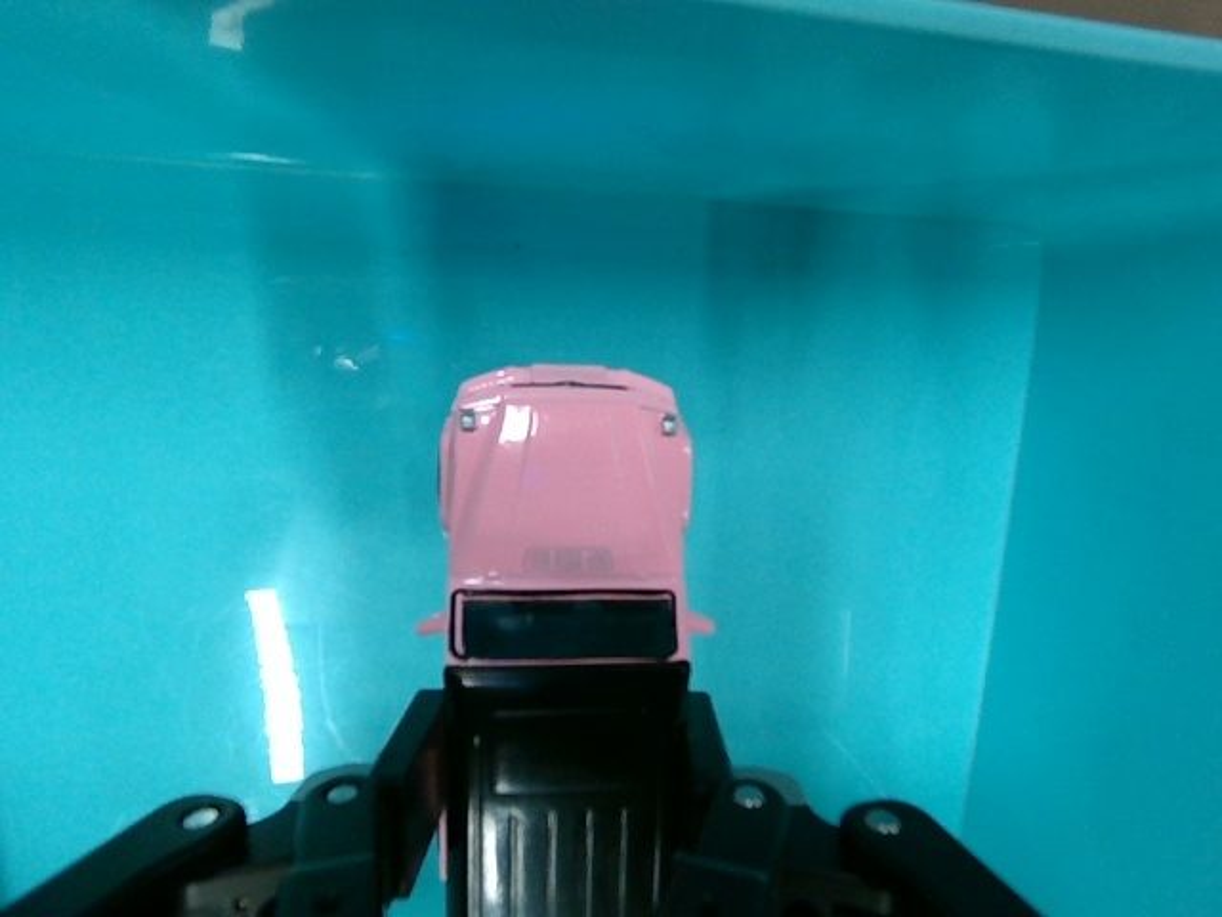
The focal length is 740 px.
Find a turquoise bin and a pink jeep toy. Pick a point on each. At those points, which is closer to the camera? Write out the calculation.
Turquoise bin: at (905, 239), depth ≈ 21.8 cm
Pink jeep toy: at (566, 459), depth ≈ 15.2 cm
Comparison: 15.2 < 21.8
Closer to the camera: pink jeep toy
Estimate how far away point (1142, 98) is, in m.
0.126
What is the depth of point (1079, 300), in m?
0.216
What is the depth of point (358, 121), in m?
0.140
